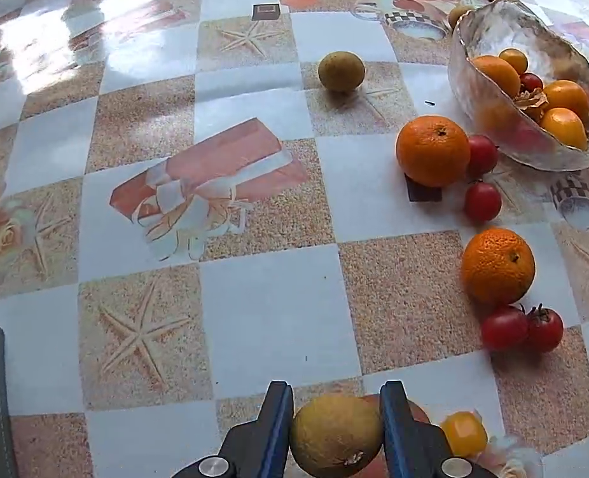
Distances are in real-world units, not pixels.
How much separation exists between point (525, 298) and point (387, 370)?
0.285 feet

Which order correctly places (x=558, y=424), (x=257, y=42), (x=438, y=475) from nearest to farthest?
1. (x=438, y=475)
2. (x=558, y=424)
3. (x=257, y=42)

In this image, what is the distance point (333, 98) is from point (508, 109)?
10.1 centimetres

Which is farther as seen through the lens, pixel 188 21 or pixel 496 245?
pixel 188 21

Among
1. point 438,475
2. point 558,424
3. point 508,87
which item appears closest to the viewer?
point 438,475

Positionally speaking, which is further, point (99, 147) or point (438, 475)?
point (99, 147)

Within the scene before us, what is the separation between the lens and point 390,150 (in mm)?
210

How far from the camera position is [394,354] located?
0.547 ft

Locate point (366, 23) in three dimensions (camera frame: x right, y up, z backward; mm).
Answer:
(49, 163, -258)

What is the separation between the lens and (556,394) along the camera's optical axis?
0.519ft

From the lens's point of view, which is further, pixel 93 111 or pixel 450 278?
pixel 93 111

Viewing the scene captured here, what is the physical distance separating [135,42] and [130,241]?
162mm

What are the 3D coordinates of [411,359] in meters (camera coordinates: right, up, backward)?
(0.053, -0.054, -0.166)

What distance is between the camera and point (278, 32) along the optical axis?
0.816 feet

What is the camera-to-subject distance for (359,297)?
177mm

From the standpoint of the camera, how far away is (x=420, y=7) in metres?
0.27

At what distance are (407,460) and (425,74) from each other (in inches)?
9.46

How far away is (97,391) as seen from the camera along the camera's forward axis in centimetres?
15.6

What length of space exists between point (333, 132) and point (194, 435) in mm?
169

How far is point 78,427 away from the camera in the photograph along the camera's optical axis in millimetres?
149

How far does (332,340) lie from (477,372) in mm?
72

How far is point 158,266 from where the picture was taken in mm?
181

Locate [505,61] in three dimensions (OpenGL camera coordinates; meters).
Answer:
(0.141, 0.130, -0.225)
